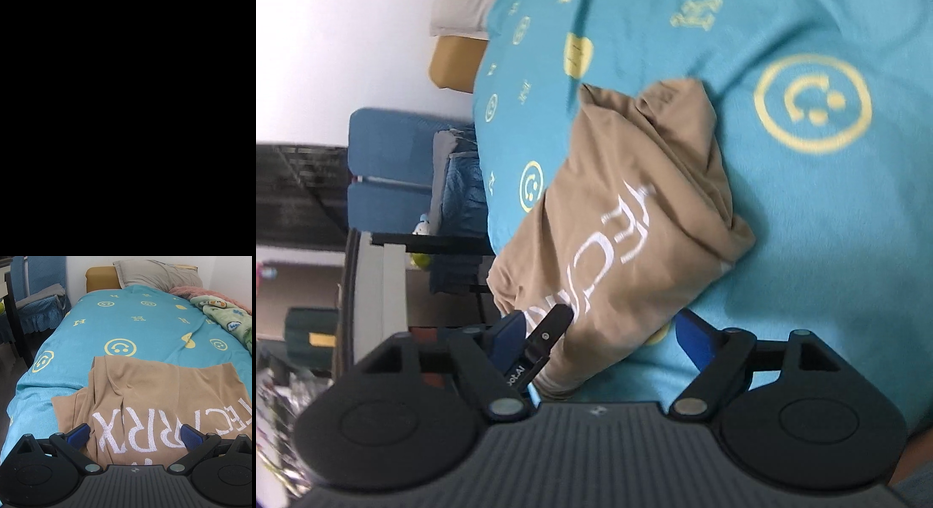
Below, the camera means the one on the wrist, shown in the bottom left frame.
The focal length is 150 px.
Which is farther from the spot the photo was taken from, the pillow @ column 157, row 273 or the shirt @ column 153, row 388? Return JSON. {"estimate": "pillow"}
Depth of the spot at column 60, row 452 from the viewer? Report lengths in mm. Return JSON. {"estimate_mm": 72}
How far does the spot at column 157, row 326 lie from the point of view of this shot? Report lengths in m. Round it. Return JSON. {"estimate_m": 0.44}
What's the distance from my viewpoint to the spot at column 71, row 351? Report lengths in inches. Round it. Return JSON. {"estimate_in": 13}
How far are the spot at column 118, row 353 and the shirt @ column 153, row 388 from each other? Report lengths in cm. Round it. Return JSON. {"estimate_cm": 17}
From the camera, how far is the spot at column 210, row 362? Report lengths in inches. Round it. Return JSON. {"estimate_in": 13}
